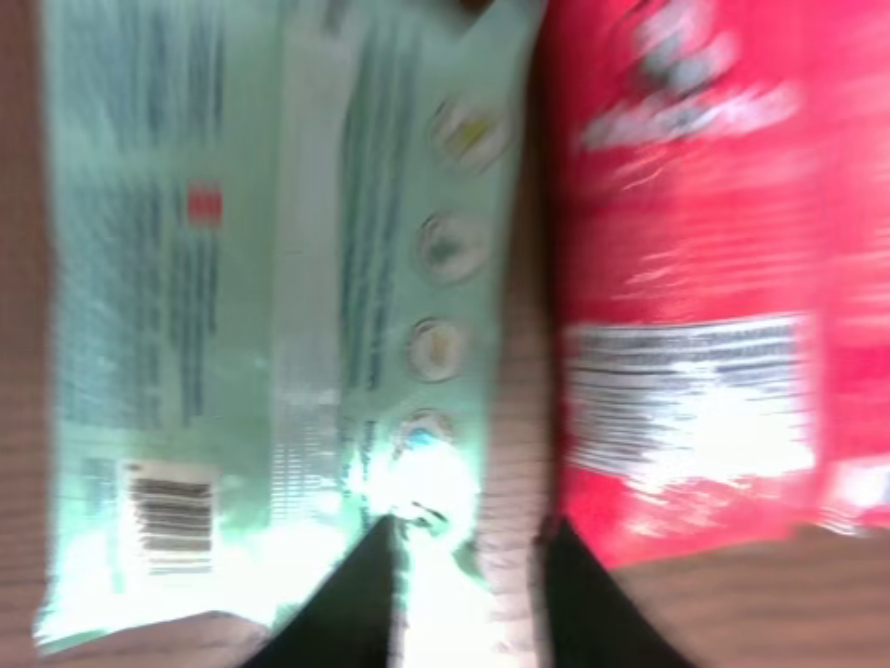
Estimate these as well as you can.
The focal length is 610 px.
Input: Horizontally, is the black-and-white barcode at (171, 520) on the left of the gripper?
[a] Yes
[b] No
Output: [a]
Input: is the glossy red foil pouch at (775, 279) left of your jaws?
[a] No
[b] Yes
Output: [a]
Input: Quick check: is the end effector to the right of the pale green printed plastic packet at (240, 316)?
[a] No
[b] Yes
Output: [b]
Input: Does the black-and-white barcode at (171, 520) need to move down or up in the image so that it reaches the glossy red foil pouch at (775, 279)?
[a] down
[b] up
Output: [b]
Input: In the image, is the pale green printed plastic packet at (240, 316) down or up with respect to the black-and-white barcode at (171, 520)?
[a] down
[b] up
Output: [b]
